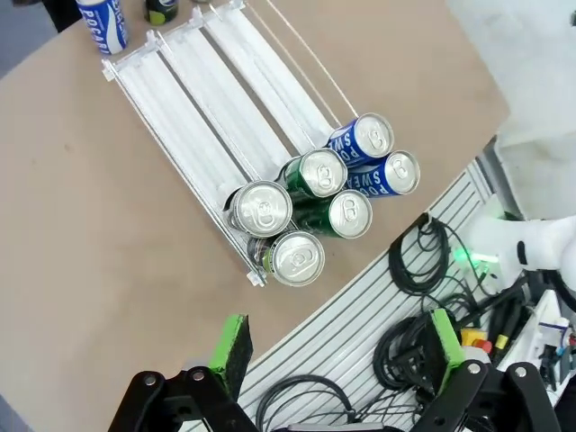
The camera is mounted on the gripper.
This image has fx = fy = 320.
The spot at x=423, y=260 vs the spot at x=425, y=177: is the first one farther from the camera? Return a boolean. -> true
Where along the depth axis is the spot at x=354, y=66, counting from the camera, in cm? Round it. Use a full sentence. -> In this image, the depth of the spot at x=354, y=66 is roughly 49 centimeters.
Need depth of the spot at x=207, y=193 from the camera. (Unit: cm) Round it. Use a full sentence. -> The camera is separated from the spot at x=207, y=193 by 42 centimeters.
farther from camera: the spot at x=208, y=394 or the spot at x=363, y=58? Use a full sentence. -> Between the spot at x=363, y=58 and the spot at x=208, y=394, the one that lies farther from the camera is the spot at x=363, y=58.
